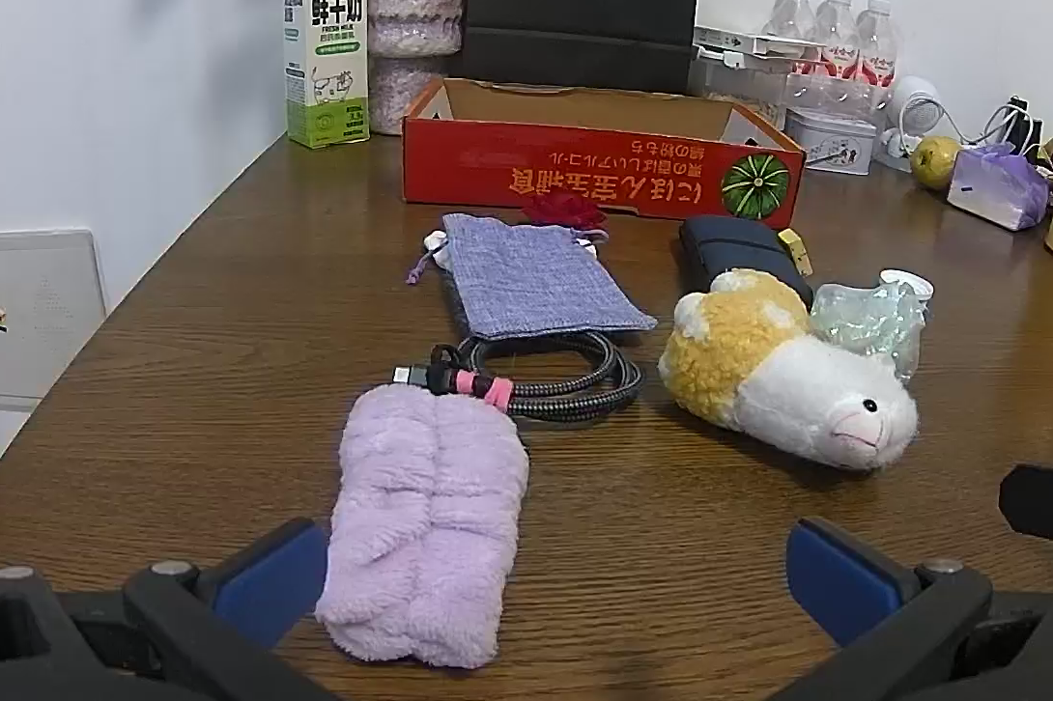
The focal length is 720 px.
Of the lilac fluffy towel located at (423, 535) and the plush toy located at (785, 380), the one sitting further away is the plush toy.
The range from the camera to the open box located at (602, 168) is 54.6 cm.
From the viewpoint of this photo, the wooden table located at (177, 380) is 31.8 cm away.
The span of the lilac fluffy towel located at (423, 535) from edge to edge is 5.3 cm.
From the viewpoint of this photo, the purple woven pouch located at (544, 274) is 42.0 cm away.
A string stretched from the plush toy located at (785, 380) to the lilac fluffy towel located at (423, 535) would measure 16.3 cm.
